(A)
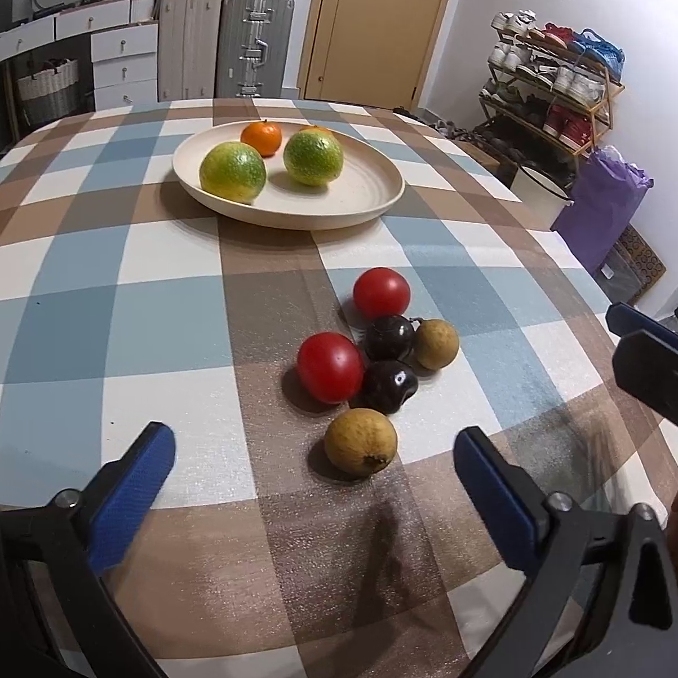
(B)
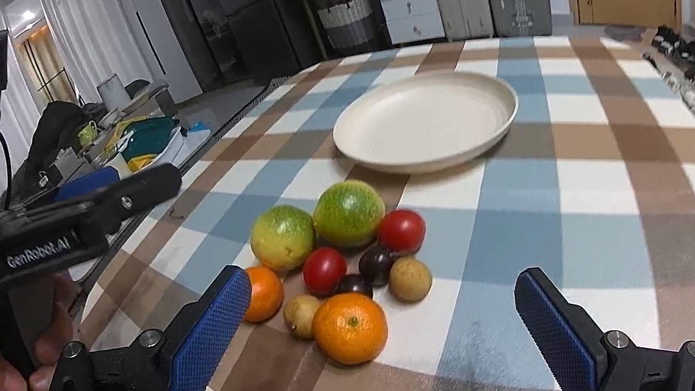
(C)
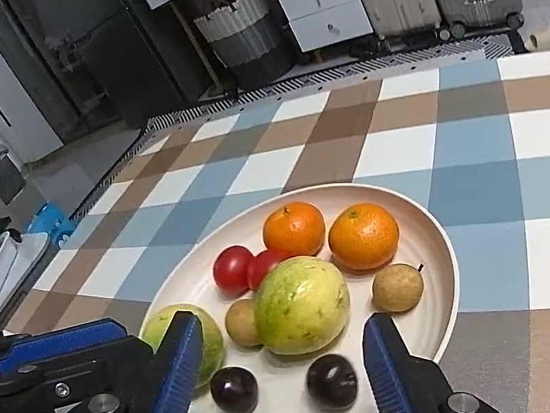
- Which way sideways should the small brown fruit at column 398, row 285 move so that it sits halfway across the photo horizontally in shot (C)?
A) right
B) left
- B
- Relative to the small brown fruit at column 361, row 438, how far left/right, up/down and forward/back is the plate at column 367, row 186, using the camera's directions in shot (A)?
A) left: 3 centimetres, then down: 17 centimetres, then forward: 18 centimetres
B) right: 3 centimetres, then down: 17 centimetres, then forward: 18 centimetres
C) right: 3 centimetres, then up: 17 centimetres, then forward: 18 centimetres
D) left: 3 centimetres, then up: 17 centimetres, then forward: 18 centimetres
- C
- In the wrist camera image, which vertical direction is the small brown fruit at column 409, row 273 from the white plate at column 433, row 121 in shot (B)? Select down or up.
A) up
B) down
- B
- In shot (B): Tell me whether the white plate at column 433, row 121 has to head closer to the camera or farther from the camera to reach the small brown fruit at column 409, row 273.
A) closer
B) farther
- A
